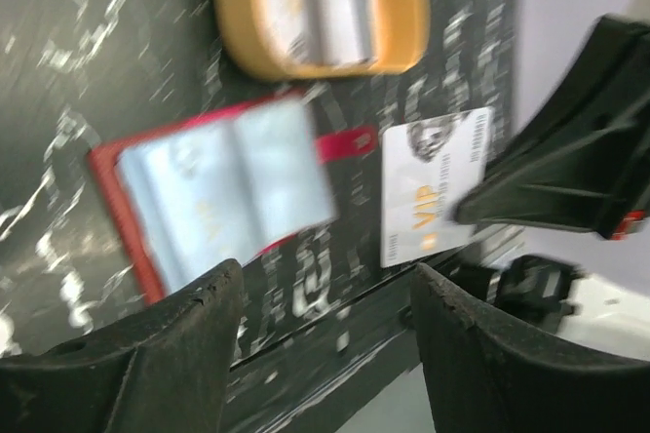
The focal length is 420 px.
| forward distance from fingertips along the gripper's pointing direction to the thin white credit card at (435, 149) | 2.6 in |
